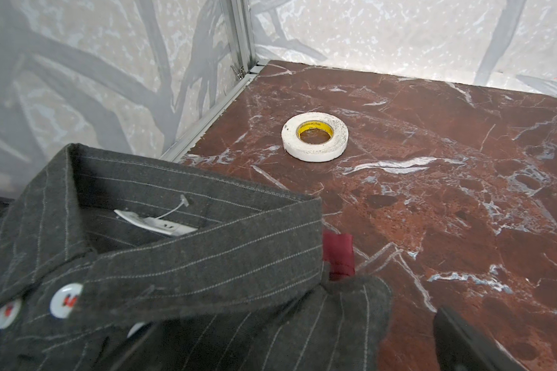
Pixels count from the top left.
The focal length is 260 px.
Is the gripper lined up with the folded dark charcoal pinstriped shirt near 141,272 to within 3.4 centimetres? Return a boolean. false
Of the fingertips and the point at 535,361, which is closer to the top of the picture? the fingertips
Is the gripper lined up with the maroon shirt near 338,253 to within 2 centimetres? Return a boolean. false
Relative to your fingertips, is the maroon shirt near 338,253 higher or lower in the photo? higher
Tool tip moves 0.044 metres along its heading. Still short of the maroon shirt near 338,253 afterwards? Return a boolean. true
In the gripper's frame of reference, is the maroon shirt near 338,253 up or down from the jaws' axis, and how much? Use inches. down by 0.9 inches
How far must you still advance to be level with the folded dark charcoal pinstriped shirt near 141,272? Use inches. 0.4 inches
